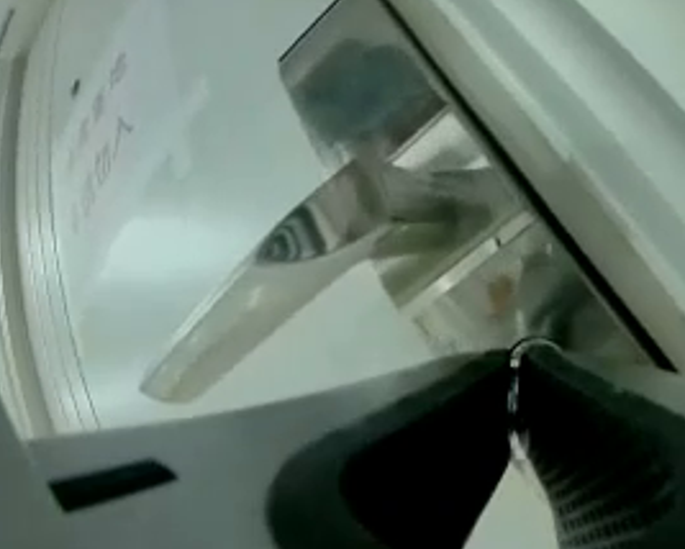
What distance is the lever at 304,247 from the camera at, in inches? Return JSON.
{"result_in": 4.2}
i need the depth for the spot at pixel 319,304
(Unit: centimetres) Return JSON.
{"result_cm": 19.7}
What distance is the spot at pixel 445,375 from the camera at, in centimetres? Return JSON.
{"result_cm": 10.1}
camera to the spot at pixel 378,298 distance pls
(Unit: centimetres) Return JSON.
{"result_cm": 17.3}
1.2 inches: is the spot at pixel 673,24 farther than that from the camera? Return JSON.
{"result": true}
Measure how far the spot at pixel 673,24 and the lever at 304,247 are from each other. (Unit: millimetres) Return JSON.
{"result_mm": 113}
